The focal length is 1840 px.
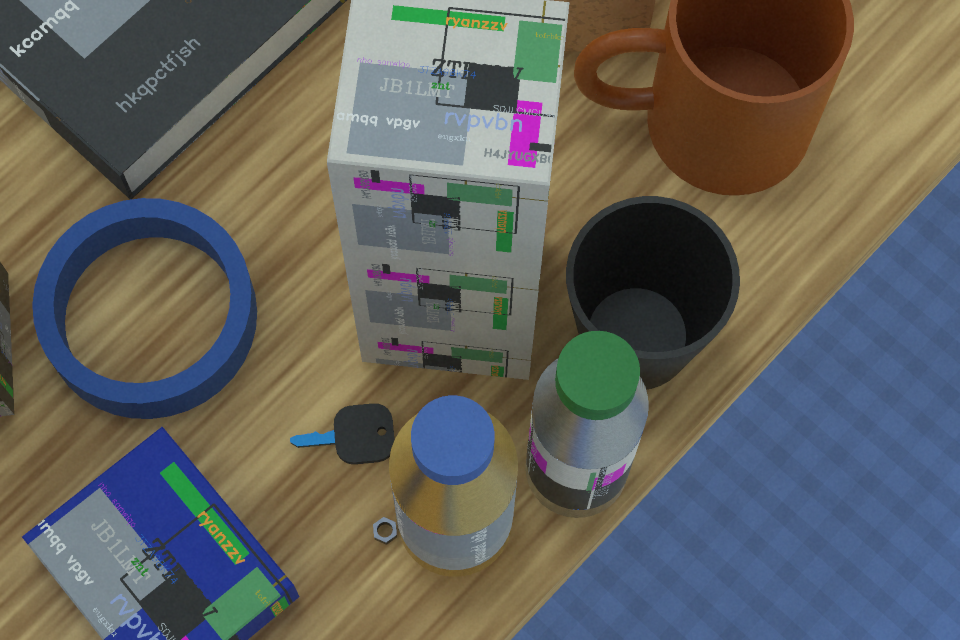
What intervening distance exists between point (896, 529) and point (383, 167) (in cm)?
100.6

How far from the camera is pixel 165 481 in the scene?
2.499ft

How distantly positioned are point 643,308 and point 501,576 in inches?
5.31

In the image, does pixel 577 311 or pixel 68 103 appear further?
pixel 68 103

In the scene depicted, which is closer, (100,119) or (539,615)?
(100,119)

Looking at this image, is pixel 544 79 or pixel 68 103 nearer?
pixel 544 79

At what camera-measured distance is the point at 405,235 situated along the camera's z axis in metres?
0.658

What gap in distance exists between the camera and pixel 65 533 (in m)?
0.754

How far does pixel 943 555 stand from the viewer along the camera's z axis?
150.3 centimetres

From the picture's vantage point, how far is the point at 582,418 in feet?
2.209

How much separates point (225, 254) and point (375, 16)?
0.678 feet

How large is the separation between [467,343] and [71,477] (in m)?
0.182

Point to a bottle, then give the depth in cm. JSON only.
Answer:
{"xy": [454, 486], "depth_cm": 66.9}

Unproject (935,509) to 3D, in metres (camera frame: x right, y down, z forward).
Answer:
(0.376, 0.156, 1.516)

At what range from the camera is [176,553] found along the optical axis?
2.467 feet

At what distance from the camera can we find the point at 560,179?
0.837 meters

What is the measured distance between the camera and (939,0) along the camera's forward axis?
0.869 m

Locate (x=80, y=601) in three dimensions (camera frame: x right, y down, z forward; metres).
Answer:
(-0.162, 0.114, 0.745)
